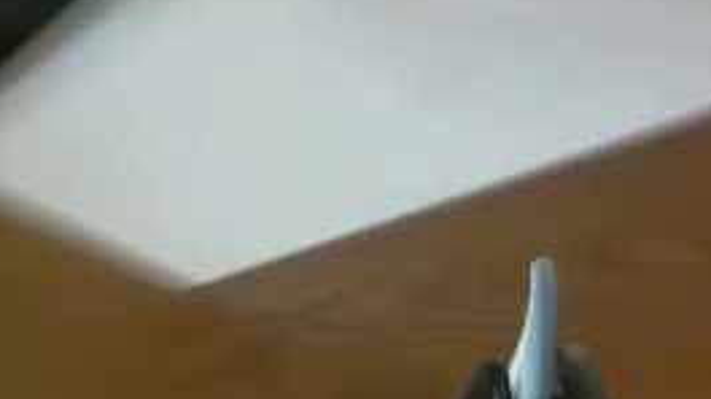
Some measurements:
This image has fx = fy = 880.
i need the depth for the spot at x=550, y=211
Use inches.
Answer: 30.4
i need the depth for the spot at x=478, y=49
Use inches.
Answer: 27.2
i need the depth for the spot at x=434, y=82
Use inches.
Answer: 29.1
